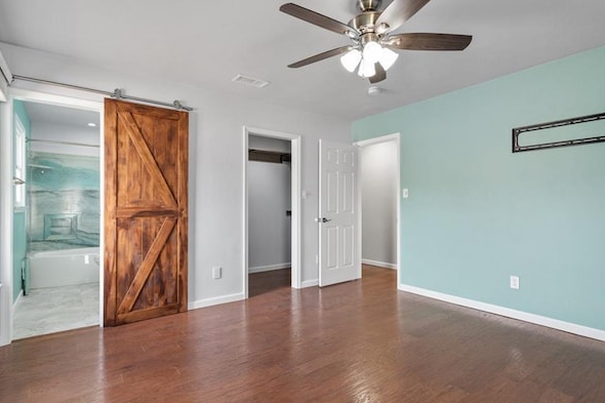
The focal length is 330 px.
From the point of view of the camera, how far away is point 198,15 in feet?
7.67

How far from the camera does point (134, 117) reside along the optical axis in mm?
3336

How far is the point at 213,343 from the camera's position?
281cm

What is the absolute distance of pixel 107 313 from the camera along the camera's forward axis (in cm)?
319

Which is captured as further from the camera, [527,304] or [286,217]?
[286,217]

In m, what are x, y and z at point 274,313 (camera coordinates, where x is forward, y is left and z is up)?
(3.58, 0.31, -1.22)

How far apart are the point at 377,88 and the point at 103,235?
328cm

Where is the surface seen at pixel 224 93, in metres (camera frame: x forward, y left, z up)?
(3.96, 0.94, 1.30)

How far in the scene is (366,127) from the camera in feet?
16.6

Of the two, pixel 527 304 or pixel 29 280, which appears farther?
pixel 29 280

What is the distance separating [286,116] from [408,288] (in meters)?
2.87

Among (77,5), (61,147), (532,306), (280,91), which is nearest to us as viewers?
(77,5)

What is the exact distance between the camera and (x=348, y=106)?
4.49 metres

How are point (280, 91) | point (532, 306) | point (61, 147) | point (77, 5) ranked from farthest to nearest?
point (61, 147) → point (280, 91) → point (532, 306) → point (77, 5)

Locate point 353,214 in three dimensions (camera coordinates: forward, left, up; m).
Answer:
(5.11, -0.79, -0.21)

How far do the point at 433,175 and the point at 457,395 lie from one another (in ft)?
8.90

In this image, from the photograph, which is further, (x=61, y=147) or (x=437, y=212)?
(x=61, y=147)

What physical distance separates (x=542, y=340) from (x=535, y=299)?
529 millimetres

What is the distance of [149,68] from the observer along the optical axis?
3.24 m

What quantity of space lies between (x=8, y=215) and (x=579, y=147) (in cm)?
502

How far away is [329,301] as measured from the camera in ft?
13.1

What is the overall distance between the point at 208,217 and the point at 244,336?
4.84 feet

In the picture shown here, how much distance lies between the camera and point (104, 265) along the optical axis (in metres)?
3.19
